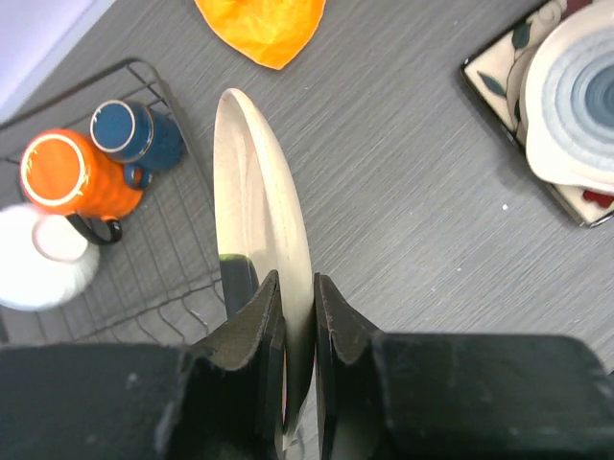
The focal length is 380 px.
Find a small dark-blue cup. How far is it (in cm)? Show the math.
Position in the image: (139, 138)
Endpoints: (108, 101), (164, 169)
Size in pixels = √((164 − 108)² + (169 − 101)²) = 88 px
Physical size ≈ 9.0 cm
Depth = focal length × physical size ÷ size in pixels = 380 × 9.0 ÷ 88 = 38.9 cm
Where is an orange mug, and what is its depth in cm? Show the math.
Position in the image: (69, 177)
Endpoints: (59, 214), (101, 151)
Size in pixels = √((101 − 59)² + (214 − 151)²) = 76 px
Physical size ≈ 7.4 cm
Depth = focal length × physical size ÷ size in pixels = 380 × 7.4 ÷ 76 = 37.0 cm
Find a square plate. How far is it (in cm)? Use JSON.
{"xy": [493, 72], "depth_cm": 38.6}
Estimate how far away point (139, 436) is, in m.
0.029
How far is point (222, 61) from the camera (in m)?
0.451
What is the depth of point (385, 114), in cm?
41.8
